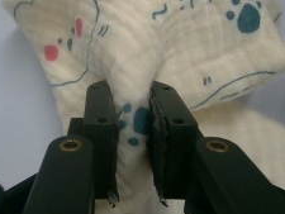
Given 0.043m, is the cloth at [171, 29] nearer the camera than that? No.
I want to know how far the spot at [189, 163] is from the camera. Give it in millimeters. ~79mm.
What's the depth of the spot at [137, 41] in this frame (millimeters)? ~86mm.
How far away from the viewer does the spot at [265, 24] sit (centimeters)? ~10.1cm.
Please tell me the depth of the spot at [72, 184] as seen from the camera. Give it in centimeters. ~5.6cm.
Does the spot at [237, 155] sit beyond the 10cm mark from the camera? No.
